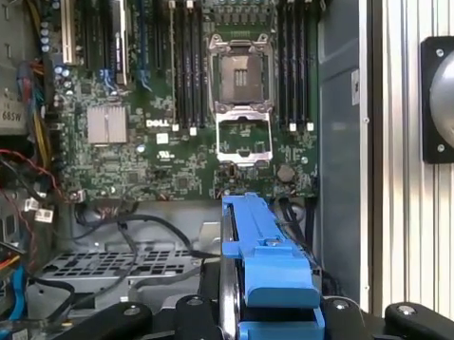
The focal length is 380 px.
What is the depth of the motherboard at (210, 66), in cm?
44.8
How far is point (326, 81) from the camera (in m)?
0.43
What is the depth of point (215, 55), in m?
0.44
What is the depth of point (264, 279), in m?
0.10
